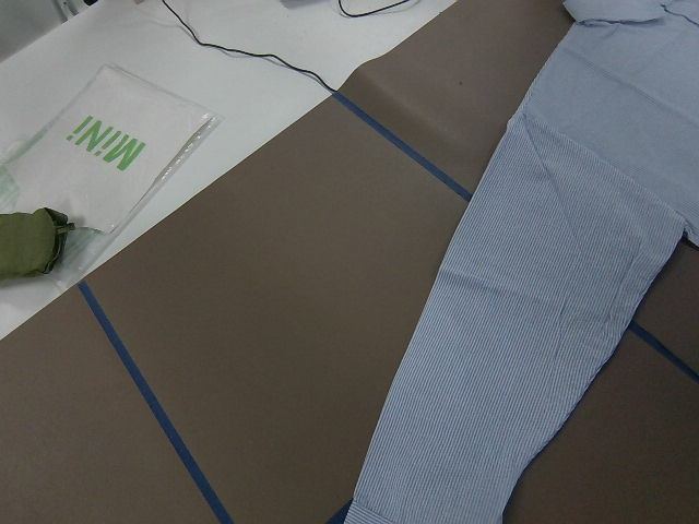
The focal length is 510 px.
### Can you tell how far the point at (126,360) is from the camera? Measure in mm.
546

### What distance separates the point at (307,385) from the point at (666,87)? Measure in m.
0.537

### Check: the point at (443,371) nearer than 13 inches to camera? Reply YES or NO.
NO

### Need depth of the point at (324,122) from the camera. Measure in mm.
658

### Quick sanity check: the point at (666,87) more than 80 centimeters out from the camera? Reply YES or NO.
NO

